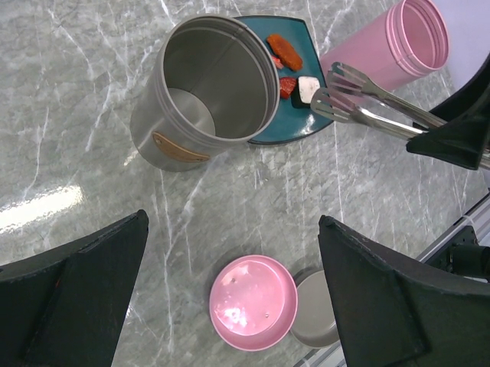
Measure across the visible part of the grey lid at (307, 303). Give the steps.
Actual size ≈ 10.7 cm
Opposite edges: (301, 273), (317, 347)
Apparent size = √((317 − 301)² + (347 − 273)²) = 76 px
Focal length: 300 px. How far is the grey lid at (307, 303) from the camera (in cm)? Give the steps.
Distance from the camera = focal length × actual size / apparent size = 300 × 10.7 / 76 = 42.2 cm
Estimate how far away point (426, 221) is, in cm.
59.2
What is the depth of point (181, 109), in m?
0.373
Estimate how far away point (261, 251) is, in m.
0.412
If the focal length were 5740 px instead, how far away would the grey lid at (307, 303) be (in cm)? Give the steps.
Distance from the camera = focal length × actual size / apparent size = 5740 × 10.7 / 76 = 808.1 cm
